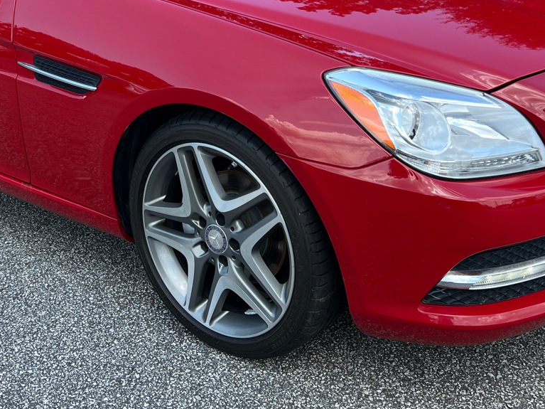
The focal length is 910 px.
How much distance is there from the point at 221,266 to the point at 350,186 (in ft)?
1.97

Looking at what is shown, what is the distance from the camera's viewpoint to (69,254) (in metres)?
3.40

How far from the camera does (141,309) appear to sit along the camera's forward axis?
3027 millimetres

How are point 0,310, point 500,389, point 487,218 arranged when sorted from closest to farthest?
point 487,218, point 500,389, point 0,310

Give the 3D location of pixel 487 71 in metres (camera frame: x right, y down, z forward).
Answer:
(0.52, -0.33, 2.24)

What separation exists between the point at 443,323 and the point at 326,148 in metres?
0.51

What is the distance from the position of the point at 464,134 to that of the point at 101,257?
65.1 inches

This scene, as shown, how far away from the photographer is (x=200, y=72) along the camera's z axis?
241cm

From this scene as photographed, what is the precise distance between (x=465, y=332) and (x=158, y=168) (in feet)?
3.18

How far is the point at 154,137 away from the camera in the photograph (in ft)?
8.56

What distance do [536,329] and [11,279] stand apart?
1774 mm

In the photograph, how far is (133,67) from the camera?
8.42 ft

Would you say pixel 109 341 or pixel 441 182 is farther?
pixel 109 341

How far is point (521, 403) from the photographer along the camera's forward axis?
8.23ft

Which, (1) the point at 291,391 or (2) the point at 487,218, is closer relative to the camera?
(2) the point at 487,218

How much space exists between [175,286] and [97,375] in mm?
347

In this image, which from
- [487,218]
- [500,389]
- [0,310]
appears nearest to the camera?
[487,218]

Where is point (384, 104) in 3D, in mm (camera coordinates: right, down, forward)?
(268, -240, 2200)

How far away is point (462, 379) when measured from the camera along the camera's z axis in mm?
2622

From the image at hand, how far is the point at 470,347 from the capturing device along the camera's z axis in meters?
2.78

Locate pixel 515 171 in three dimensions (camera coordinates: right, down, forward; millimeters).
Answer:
(568, -79, 2177)

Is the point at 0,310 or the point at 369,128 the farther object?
the point at 0,310

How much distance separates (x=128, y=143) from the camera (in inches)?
108
